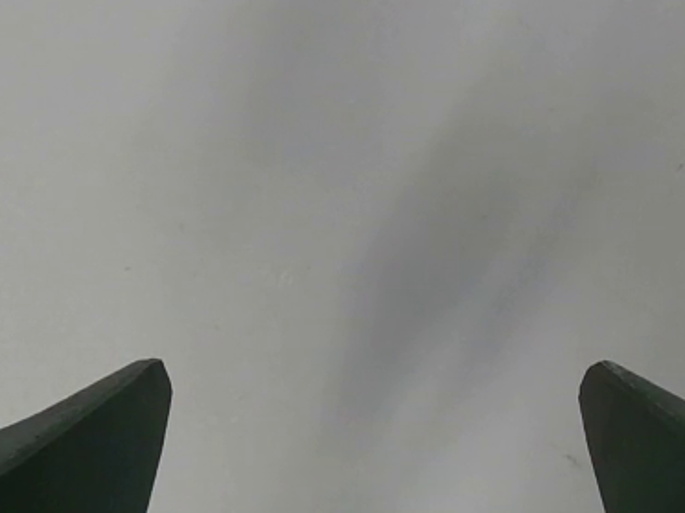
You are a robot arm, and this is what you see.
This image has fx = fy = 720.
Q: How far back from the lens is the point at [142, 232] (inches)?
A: 12.1 inches.
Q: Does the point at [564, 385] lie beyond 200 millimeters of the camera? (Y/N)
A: Y.
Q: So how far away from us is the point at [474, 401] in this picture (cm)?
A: 29.2 centimeters.
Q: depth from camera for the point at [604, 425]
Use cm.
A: 13.2 centimeters.
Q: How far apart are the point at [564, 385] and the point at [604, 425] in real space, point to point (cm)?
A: 16.2 centimeters.
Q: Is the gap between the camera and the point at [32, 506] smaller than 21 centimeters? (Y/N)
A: Y.
